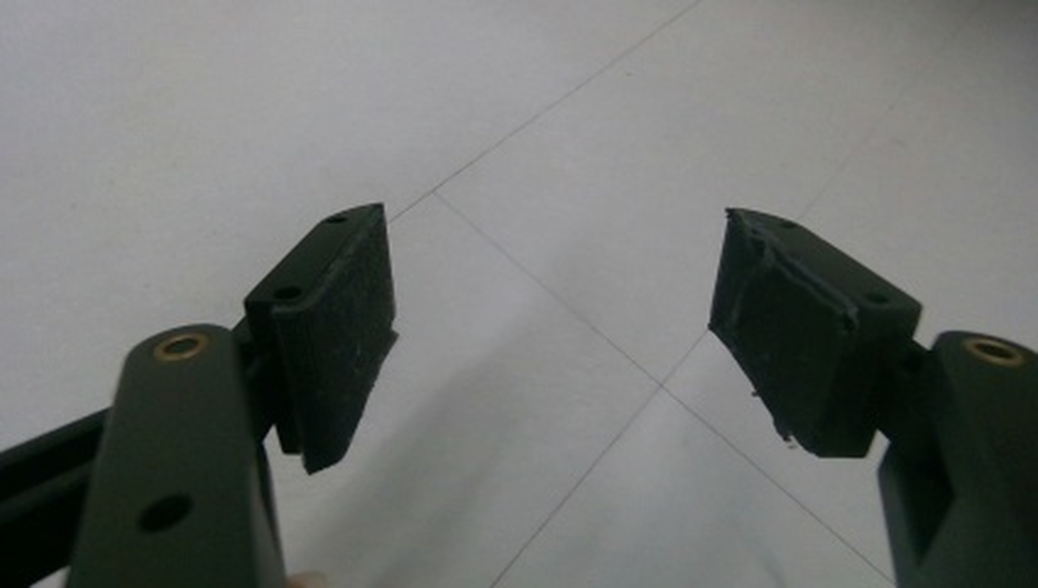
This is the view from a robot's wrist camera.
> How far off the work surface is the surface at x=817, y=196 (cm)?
0.0 centimeters
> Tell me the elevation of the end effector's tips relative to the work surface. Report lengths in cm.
4.5 centimeters
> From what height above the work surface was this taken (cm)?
13.7 centimeters
